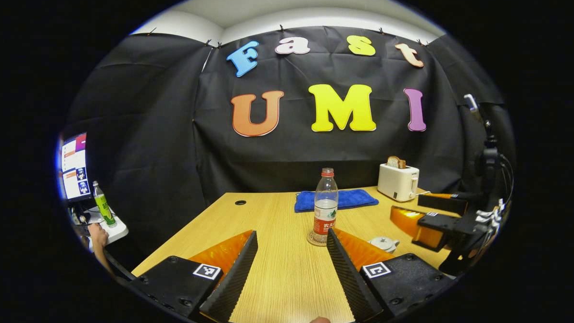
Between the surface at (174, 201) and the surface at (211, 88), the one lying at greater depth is the surface at (211, 88).
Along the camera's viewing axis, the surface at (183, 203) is 65.8 centimetres out.
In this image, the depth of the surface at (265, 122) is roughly 75.4 centimetres.
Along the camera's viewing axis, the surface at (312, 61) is 69.1 centimetres out.
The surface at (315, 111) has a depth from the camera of 72.3 centimetres.
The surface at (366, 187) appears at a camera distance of 72.2 centimetres.
